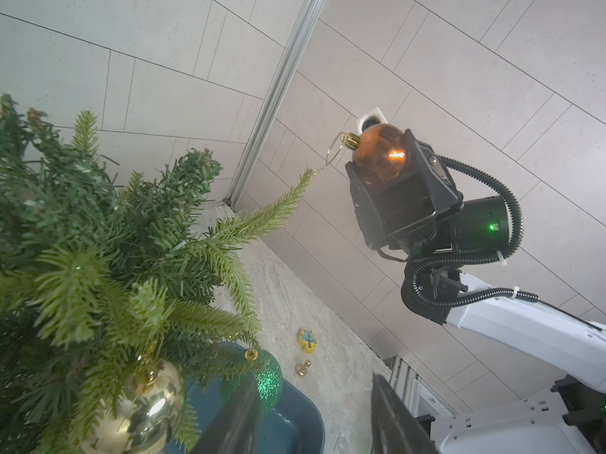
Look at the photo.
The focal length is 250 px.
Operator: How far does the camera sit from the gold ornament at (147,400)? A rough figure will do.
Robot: 15 cm
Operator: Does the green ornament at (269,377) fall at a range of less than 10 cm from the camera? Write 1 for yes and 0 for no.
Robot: 0
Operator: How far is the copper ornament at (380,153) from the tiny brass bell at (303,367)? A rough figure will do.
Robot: 48 cm
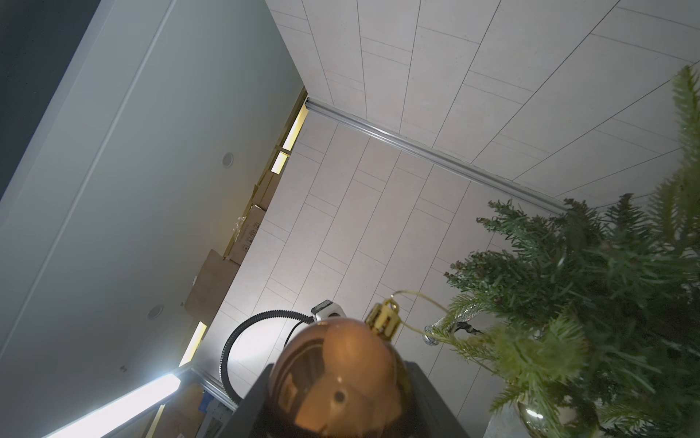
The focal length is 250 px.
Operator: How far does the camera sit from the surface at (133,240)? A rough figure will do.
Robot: 133 cm
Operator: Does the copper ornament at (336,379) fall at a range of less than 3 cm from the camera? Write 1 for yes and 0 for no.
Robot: 0
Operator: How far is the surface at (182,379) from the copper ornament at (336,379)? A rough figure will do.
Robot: 100 cm
